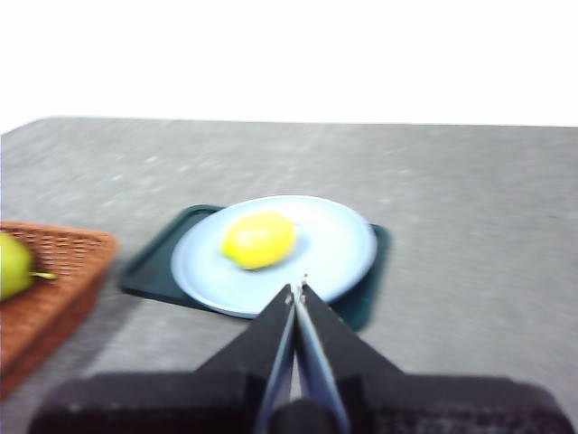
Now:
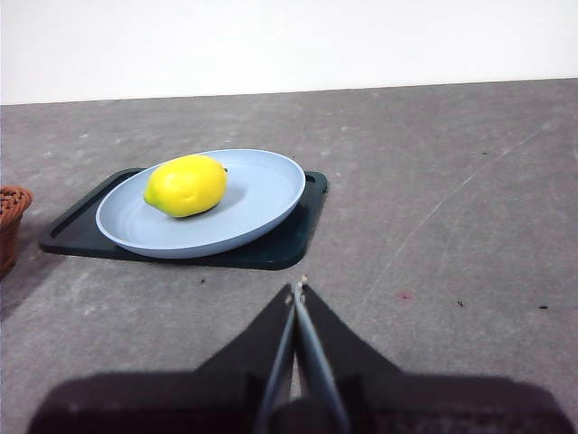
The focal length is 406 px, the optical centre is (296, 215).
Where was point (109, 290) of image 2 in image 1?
[185, 342]
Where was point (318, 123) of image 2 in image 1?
[377, 163]
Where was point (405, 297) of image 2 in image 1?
hidden
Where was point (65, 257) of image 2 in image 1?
[143, 300]
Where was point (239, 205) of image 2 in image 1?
[304, 259]
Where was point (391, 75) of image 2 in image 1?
[452, 112]
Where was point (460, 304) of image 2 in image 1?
hidden
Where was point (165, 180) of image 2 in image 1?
[240, 237]
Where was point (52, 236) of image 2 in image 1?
[130, 276]
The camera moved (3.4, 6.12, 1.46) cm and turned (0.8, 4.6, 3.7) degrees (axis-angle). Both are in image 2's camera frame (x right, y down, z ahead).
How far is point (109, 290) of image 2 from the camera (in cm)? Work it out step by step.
In image 1: (185, 342)
Lens distortion: small
Without the rotation = (185, 342) rotated by (-0.8, -4.6, -3.7) degrees = (157, 360)
Shift in y = 360 − 290 = 70 px
Pixels from centre = 360 − 215 = 145 px
Depth = (focal length × move down − pixels from centre × move ahead) / shift = (406 × 6.12 − 145 × 1.46) / 70 = (2484.72 − 211.7) / 70 = 2273.02 / 70 = 32.5 cm
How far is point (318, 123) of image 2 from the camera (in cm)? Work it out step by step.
In image 1: (377, 163)
Lens distortion: small
Without the rotation = (377, 163) rotated by (-0.8, -4.6, -3.7) degrees = (340, 165)
Shift in y = 165 − 123 = 42 px
Pixels from centre = 165 − 215 = -50 px
Depth = (focal length × move down − pixels from centre × move ahead) / shift = (406 × 6.12 − (-50) × 1.46) / 42 = (2484.72 − (-73)) / 42 = 2557.72 / 42 = 60.9 cm
